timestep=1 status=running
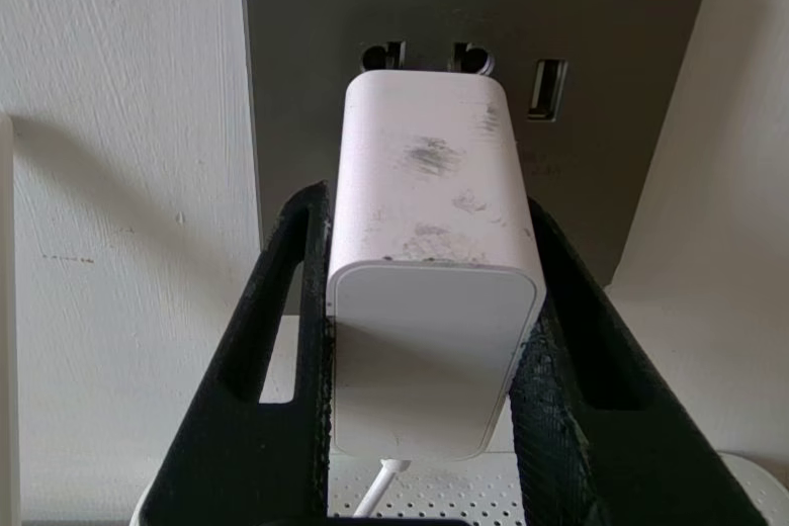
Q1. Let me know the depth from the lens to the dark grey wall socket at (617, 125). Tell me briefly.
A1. 13.9 cm from the camera.

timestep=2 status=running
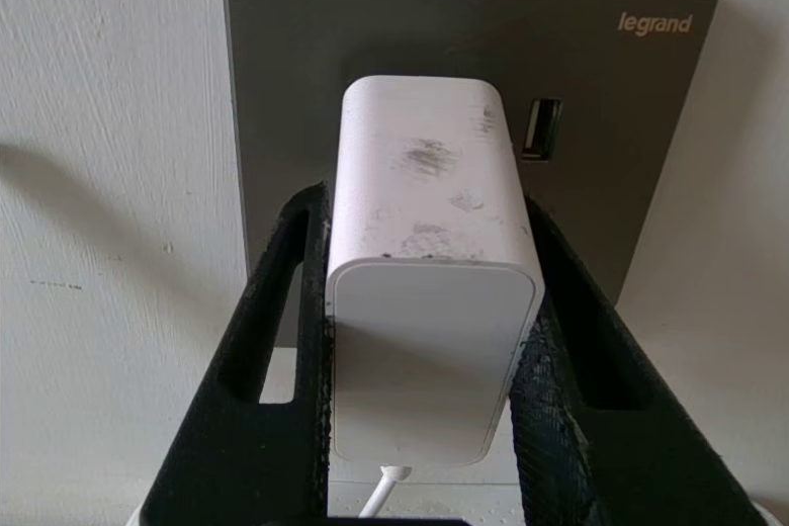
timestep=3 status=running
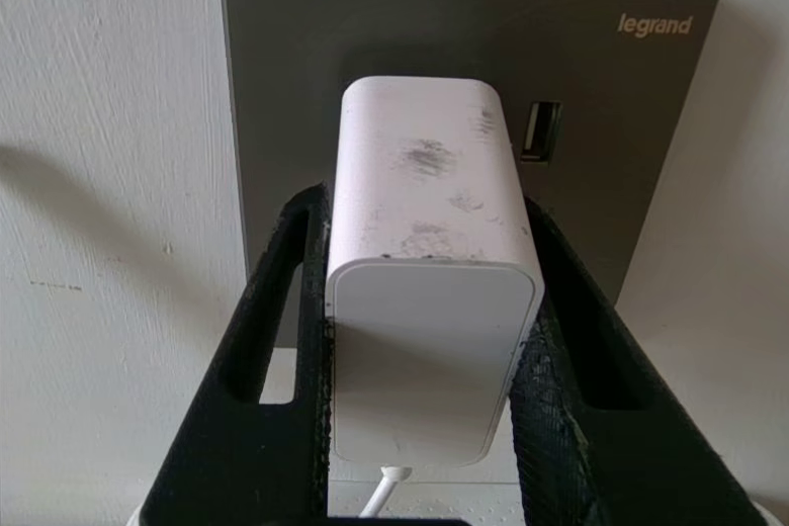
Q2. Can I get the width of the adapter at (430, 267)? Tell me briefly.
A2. 3.0 cm or so.

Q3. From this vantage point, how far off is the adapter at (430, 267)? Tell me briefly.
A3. 9.0 cm or so.

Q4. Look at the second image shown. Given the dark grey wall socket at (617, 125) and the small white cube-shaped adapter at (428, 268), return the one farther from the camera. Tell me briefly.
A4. Probably the dark grey wall socket.

